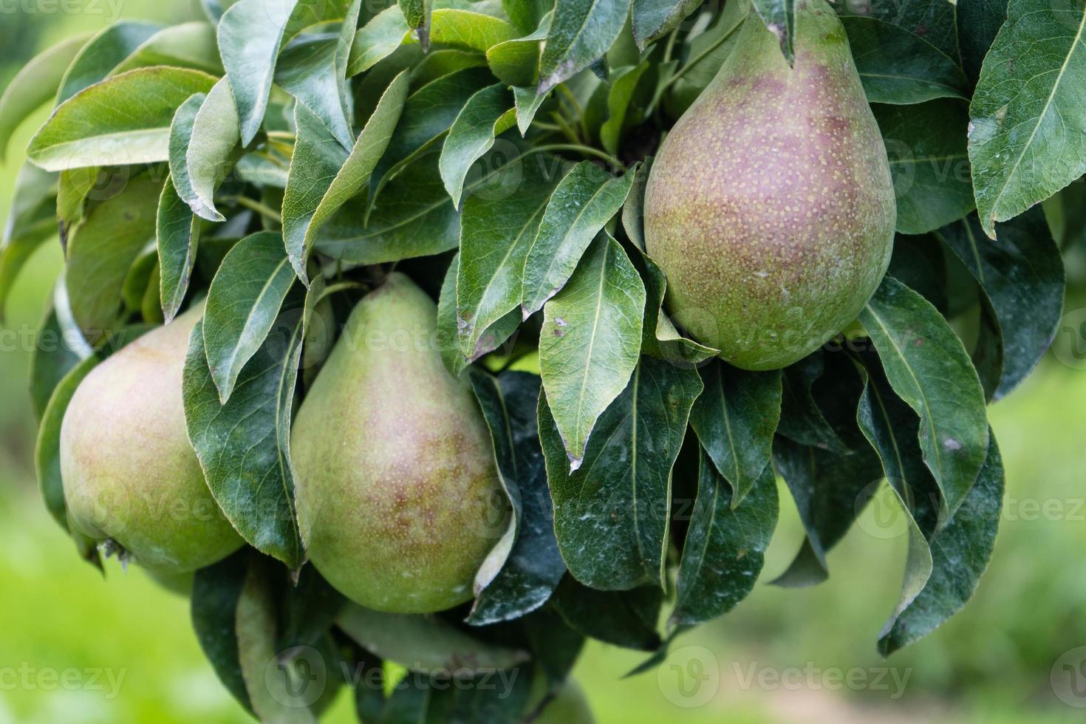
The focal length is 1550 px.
**Quick one: depth of the green pear at column 395, row 462, in centimeters? Use a full sentence.**
The camera sees the green pear at column 395, row 462 at a depth of 46.9 cm.

**For my lab report, what is the width of the green pear at column 395, row 462, in centimeters? Use a full sentence.**
Side to side, the width of the green pear at column 395, row 462 is about 6.1 cm.

**How much does the green pear at column 395, row 462 measure along its longest side, in centimeters? Use a full sentence.**
From one end to the other, the green pear at column 395, row 462 is roughly 10.2 cm.

